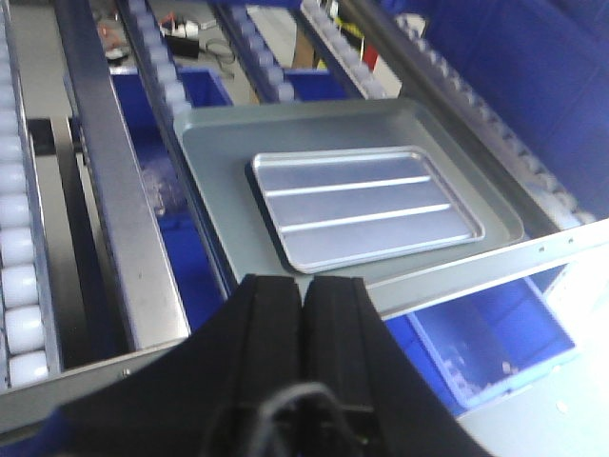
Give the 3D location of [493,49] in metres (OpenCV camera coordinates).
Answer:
(0.285, -0.226, 0.682)

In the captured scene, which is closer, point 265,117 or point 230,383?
point 230,383

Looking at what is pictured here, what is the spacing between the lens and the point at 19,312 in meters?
0.350

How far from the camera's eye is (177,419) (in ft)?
0.198

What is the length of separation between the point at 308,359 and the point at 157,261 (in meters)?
0.292

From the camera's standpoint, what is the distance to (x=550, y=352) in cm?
108.9

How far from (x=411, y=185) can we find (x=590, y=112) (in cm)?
25.1

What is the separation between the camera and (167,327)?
1.077 ft

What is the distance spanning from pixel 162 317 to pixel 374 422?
11.25 inches

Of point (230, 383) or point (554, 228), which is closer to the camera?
point (230, 383)

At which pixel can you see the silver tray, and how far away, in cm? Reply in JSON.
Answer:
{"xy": [366, 205], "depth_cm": 48.1}

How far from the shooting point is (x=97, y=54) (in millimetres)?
492

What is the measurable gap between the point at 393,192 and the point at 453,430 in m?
0.453

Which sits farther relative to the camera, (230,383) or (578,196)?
(578,196)

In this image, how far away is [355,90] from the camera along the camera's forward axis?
2.423 feet

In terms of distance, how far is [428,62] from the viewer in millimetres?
683

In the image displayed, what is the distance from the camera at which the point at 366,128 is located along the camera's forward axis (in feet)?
1.904

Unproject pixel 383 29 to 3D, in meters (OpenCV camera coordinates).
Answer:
(0.139, -0.275, 0.740)
